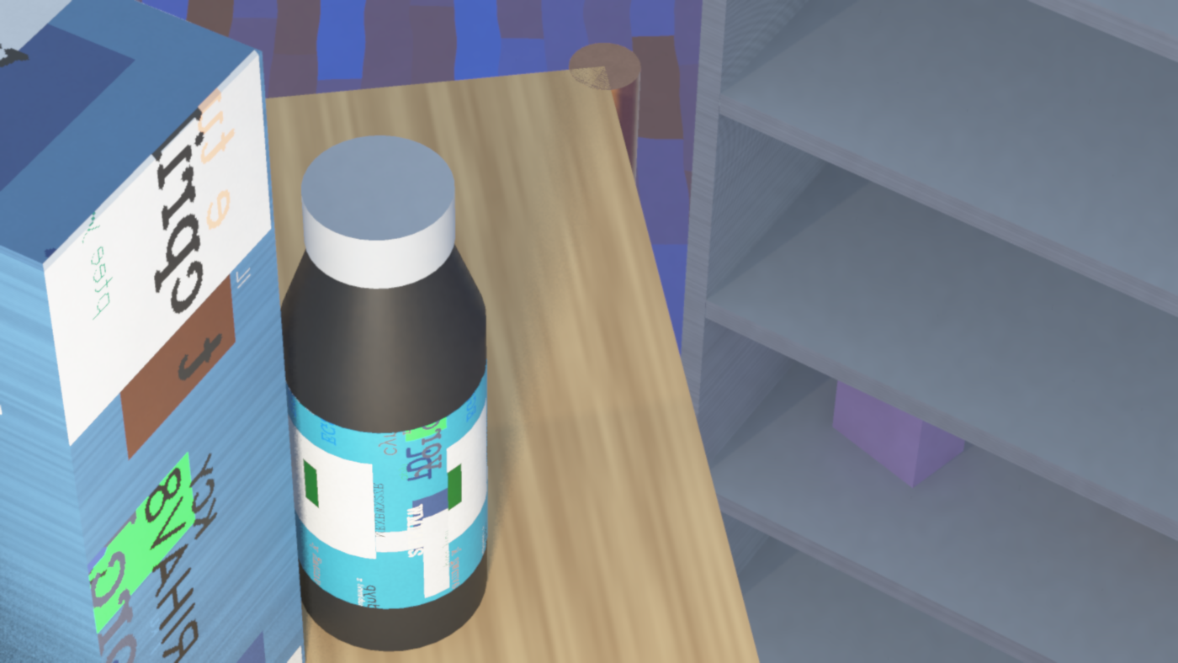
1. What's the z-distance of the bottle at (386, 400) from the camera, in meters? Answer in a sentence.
The camera is separated from the bottle at (386, 400) by 0.626 m.
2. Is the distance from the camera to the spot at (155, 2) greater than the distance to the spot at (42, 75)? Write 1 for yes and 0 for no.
1
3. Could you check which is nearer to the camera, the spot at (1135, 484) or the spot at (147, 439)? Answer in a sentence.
Between the spot at (147, 439) and the spot at (1135, 484), the nearer to the camera turns out to be the spot at (147, 439).
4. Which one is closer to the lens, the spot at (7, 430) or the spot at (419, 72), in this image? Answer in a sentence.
Of the spot at (7, 430) and the spot at (419, 72), the one in front from the camera's view is the spot at (7, 430).
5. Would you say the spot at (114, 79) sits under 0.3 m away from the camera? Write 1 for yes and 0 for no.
0
